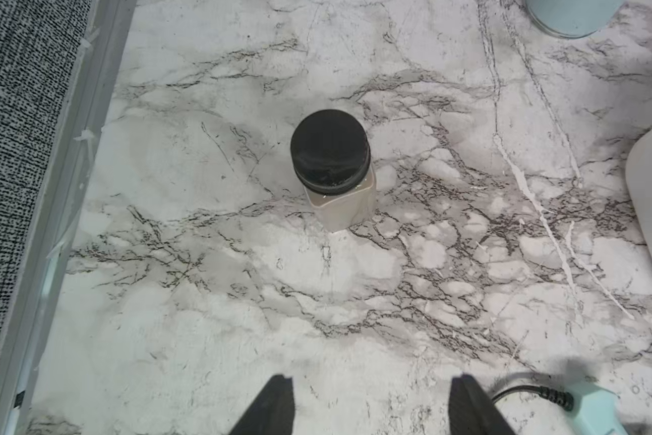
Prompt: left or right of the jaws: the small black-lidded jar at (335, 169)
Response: left

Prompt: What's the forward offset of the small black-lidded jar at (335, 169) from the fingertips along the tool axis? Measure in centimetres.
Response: 10cm

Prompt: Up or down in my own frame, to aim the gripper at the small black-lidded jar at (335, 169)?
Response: up

